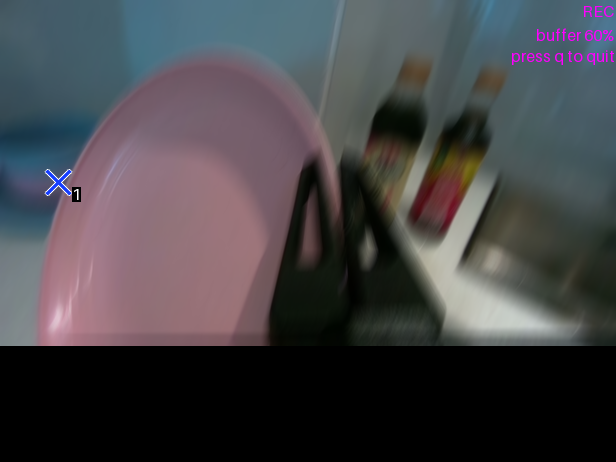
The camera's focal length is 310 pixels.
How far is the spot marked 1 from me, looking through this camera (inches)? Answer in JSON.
{"value_in": 15.2}
